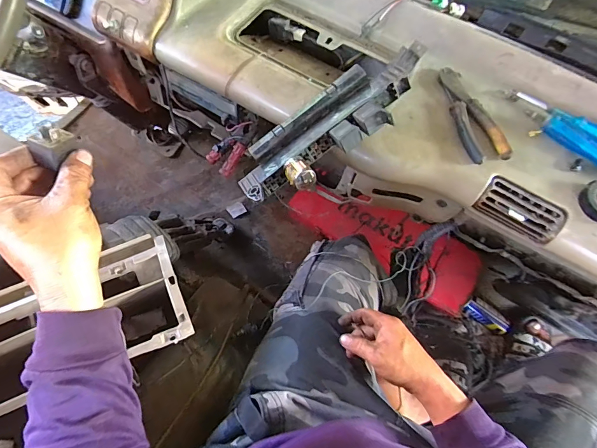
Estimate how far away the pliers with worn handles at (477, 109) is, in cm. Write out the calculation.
Endpoints: (441, 68), (509, 158)
Real size ≈ 16.4 cm
Size in the image = √((509 − 441)² + (158 − 68)²) = 113 px
Focal length ≈ 370 px
Distance = focal length × real size ÷ size in the image = 370 × 16.4 ÷ 113 = 53.7 cm
